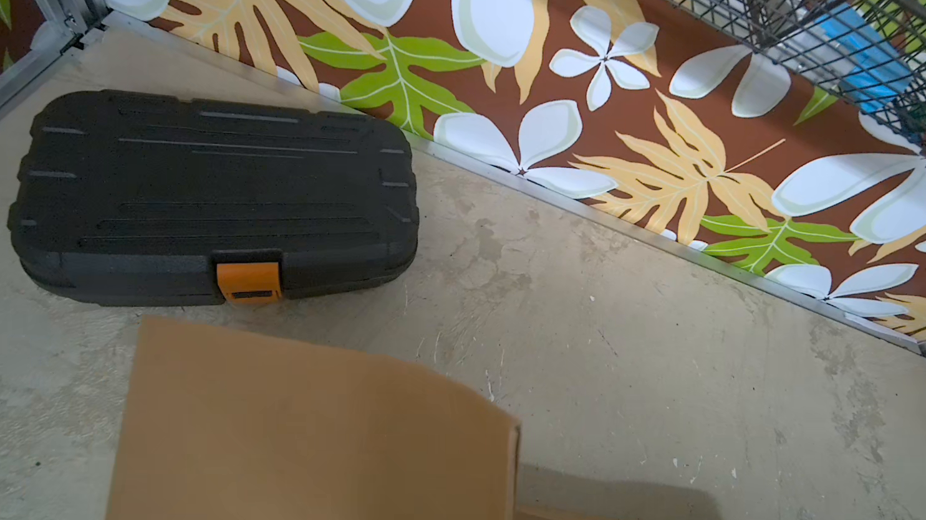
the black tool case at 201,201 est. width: 139 millimetres
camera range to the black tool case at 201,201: 274 millimetres
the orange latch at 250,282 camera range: 285 millimetres
